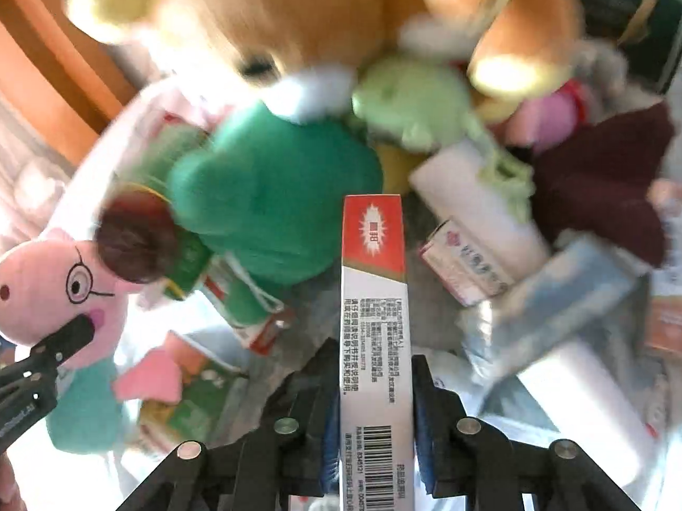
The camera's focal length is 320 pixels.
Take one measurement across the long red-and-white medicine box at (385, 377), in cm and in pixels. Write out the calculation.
Physical size ≈ 2.2 cm
Edge pixels: (339, 379), (411, 377)
Size in the image = sqrt((411 - 339)^2 + (379 - 377)^2) = 72 px
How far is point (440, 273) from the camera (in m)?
0.17
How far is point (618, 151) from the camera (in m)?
0.16
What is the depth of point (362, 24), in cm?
9.1
